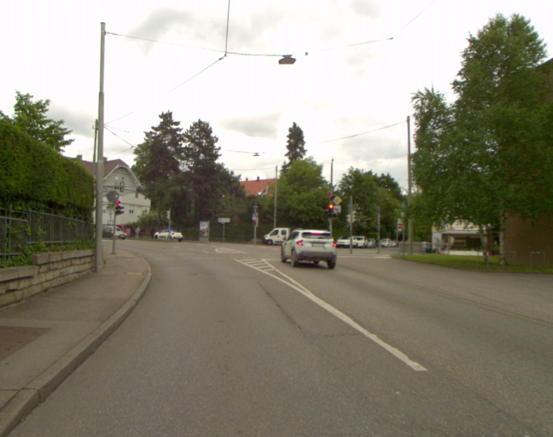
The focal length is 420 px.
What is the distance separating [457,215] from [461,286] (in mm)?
6465

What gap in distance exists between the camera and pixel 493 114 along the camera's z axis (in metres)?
18.4

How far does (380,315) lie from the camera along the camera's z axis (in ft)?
28.3

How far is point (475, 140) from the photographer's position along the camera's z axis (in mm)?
19157

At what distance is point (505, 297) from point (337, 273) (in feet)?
20.7

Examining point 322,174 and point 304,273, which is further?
point 322,174

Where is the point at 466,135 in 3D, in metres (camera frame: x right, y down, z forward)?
(8.76, -3.92, 21.75)

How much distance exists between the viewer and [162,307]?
28.6 ft

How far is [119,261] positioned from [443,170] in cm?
1545

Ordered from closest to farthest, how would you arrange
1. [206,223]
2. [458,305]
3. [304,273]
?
[458,305]
[304,273]
[206,223]

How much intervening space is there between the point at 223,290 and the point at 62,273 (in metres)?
4.20

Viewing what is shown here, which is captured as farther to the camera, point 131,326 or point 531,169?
point 531,169

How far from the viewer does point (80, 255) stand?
11.0 meters

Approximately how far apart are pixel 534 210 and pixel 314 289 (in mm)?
11670

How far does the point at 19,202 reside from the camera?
706cm

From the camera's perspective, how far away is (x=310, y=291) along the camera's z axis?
37.4 feet

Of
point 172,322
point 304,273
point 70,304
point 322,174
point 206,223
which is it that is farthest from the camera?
point 322,174

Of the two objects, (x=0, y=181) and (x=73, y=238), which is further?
(x=73, y=238)

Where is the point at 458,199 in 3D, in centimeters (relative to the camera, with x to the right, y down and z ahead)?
(726, -75, 1862)

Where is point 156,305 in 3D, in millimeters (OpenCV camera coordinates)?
(-2771, 1968, 8972)

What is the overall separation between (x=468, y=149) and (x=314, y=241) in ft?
24.7

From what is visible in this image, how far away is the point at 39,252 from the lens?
797 cm

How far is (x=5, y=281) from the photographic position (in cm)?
625
